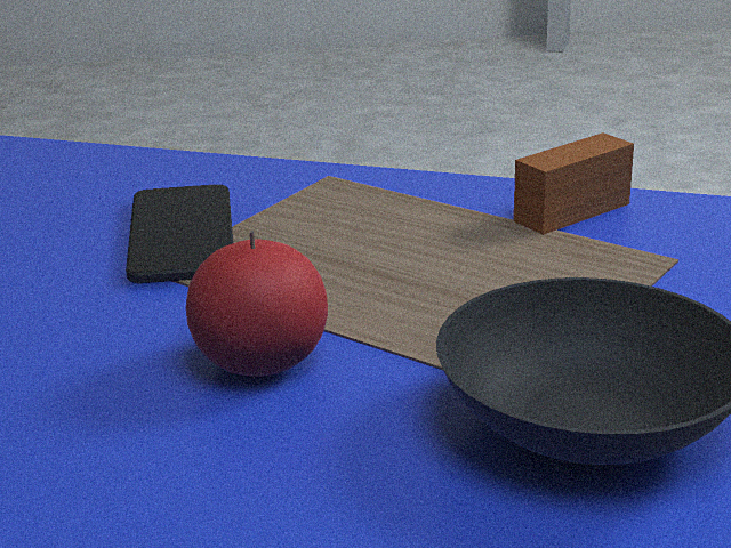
1. How far off is the bowl at (595, 368) from whoever took this picture?
68.7 cm
2. Camera-to-spot at (626, 304) range?
69.4 cm
3. the depth at the block at (572, 183)?
86.2 cm
4. I want the depth gap: how far behind the spot at (5, 509) is the spot at (22, 309)?
18.9 cm
5. am i right that the spot at (650, 161) is further from camera than the phone at (176, 231)
Answer yes or no.
yes
6. Is the spot at (648, 395) more than 80 cm from where the picture was taken? Answer yes or no.
no
7. Relative to the camera, is the spot at (592, 178) nearer than the spot at (290, 324)? Answer yes or no.
no
